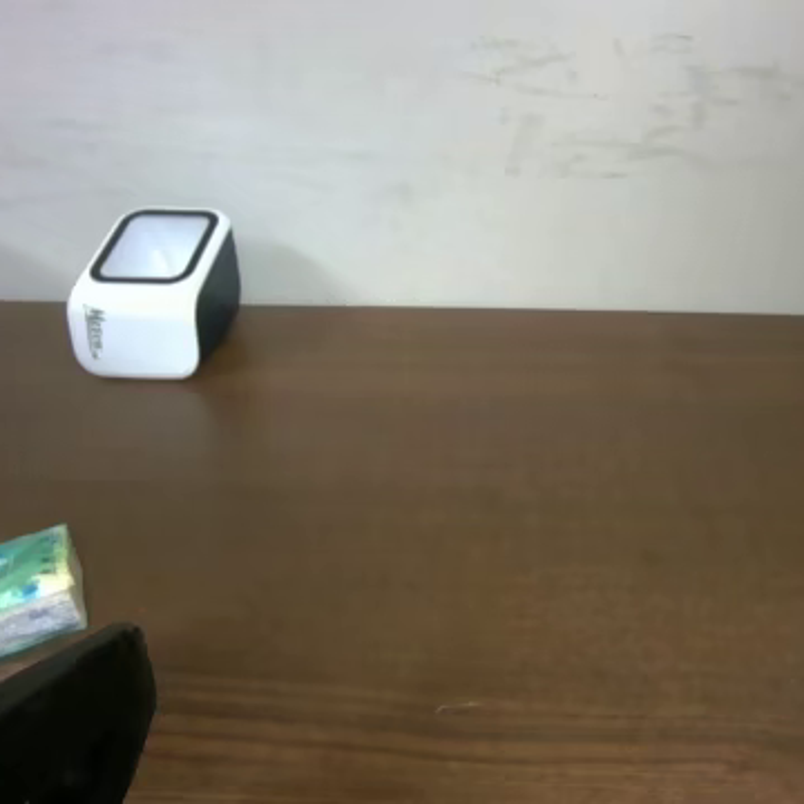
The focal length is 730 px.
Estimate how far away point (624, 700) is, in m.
0.287
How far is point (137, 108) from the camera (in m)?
0.557
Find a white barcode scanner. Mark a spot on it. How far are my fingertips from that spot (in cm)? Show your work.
Where the fingertips would meet: pixel (496, 665), depth ≈ 9.5 cm
White barcode scanner: pixel (155, 298), depth ≈ 48.7 cm
Forward = object depth − fingertip depth = 48.7 − 9.5 = 39.2 cm
Right of the fingertips ≈ -23.1 cm
Down from the fingertips ≈ -10.3 cm
Distance = √(forward² + right² + down²) = √(39.2² + (-23.1)² + (-10.3)²) = 46.7 cm
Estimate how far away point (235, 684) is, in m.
0.291
